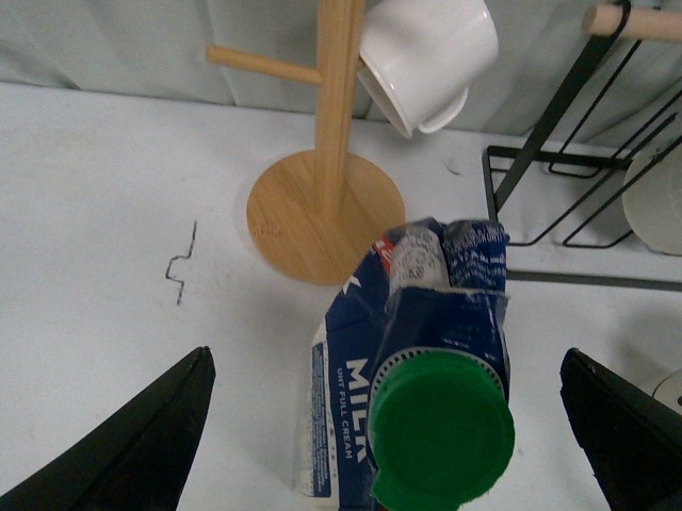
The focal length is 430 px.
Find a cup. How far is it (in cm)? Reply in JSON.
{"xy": [424, 48], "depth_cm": 21.8}
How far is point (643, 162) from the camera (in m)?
0.275
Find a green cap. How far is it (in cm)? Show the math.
Location: (441, 423)
Endpoints: (370, 431), (514, 431)
Apparent size = 514 − 370 = 144 px
True size ≈ 2.8 cm
Distance from the camera = focal length × true size / apparent size = 430 × 2.8 / 144 = 8.4 cm
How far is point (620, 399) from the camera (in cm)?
8.0
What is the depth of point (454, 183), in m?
0.378
